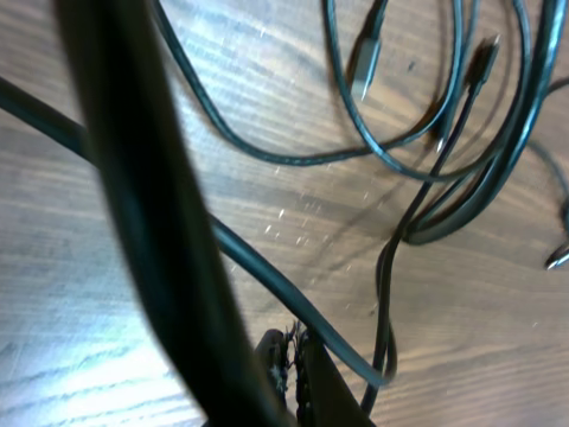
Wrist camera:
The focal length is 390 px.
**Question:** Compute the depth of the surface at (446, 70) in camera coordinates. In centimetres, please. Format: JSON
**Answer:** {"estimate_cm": 22.3}

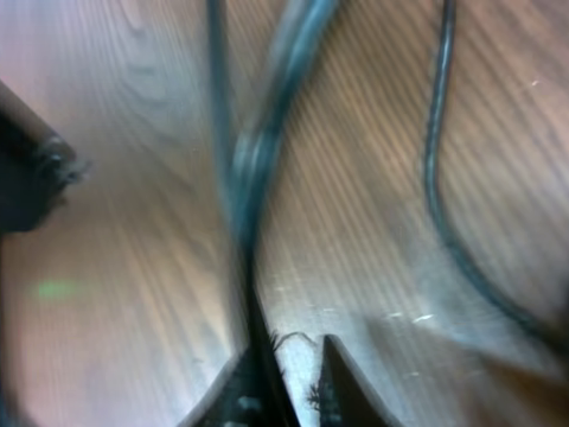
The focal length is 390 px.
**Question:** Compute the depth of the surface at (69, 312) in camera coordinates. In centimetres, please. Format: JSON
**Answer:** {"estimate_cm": 25.1}

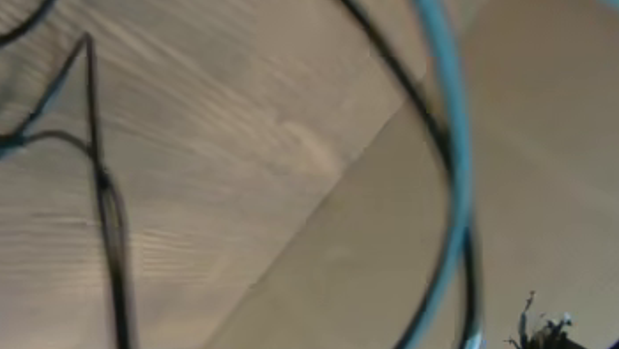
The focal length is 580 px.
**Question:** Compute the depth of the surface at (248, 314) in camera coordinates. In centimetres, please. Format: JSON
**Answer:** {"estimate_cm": 89.5}

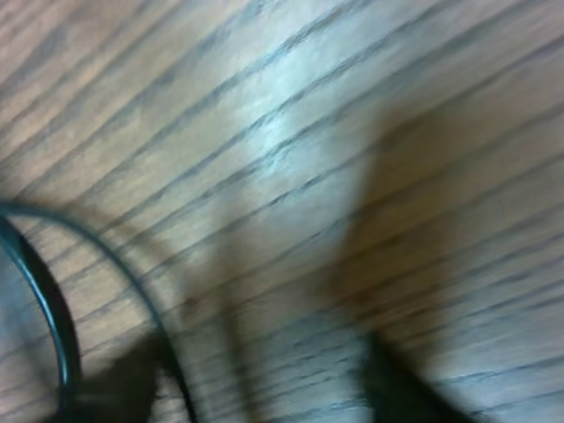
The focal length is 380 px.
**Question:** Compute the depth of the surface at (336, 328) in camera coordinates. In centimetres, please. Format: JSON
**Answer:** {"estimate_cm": 10.0}

